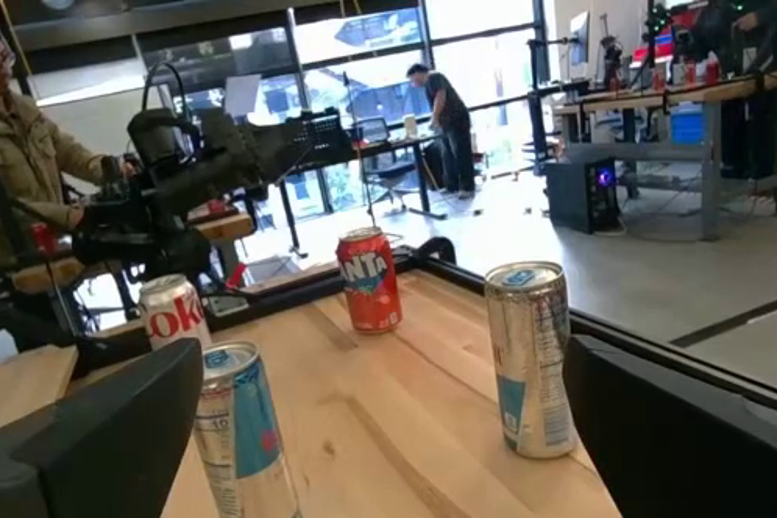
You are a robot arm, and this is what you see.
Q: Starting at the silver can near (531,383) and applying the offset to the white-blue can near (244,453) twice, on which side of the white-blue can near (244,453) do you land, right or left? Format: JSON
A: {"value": "left"}
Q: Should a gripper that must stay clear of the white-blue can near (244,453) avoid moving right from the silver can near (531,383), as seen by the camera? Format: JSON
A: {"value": "no"}
